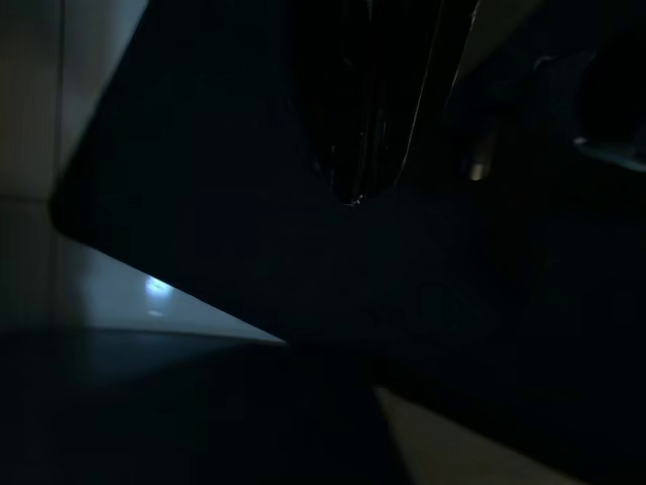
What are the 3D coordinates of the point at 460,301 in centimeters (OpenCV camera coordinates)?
(22.3, 8.3, 64.7)

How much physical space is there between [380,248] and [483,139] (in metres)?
0.23

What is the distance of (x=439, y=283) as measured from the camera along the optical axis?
0.64 meters

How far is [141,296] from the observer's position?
1.953 feet

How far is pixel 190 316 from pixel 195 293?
0.04m

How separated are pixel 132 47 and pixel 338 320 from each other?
19.64 inches

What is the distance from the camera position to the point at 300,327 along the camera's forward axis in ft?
2.04

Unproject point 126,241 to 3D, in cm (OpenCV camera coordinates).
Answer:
(-29.1, -1.3, 58.2)

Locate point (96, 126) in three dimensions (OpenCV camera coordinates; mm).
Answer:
(-324, -176, 559)

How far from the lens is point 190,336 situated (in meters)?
0.61

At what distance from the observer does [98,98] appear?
1.824ft

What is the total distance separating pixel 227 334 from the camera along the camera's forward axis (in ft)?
2.02

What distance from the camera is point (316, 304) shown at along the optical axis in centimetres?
62.1

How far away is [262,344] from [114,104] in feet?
1.35

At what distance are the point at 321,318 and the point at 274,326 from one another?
75 millimetres

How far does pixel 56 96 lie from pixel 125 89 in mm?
95

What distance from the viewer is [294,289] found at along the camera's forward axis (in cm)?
61.5

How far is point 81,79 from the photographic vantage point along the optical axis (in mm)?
551
